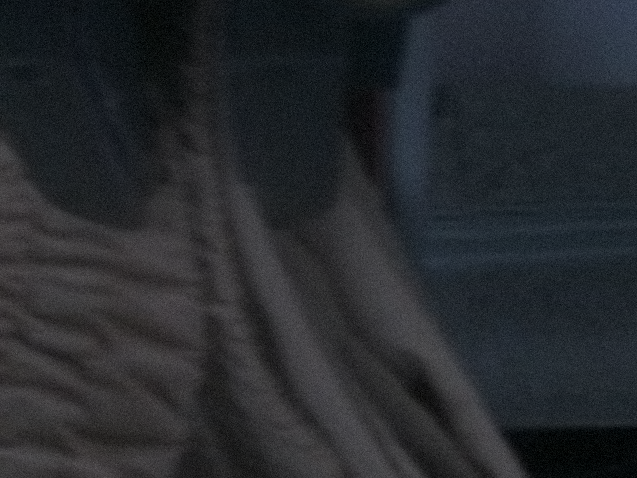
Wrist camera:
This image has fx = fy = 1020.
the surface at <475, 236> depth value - 115 cm
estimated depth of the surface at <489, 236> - 115 cm
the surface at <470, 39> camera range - 21 cm
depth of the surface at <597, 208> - 112 cm
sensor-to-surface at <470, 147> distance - 107 cm
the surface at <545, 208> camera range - 112 cm
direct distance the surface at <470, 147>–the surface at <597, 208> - 16 cm
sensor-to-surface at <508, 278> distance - 119 cm
